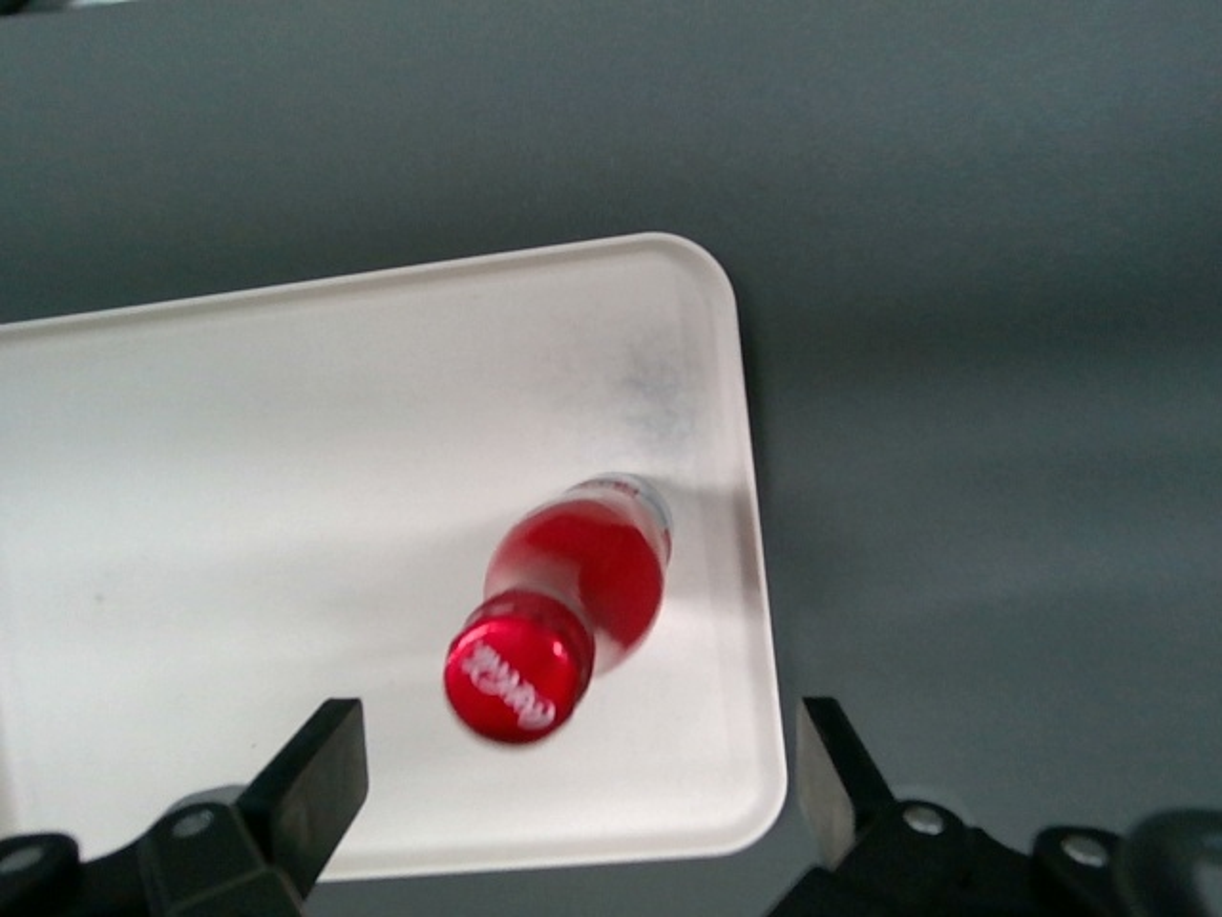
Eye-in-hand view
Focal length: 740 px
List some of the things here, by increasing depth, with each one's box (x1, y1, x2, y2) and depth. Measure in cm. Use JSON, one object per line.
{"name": "red bottle", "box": [445, 474, 670, 743], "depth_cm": 17.3}
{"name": "white plastic tray", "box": [0, 235, 785, 879], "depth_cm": 33.1}

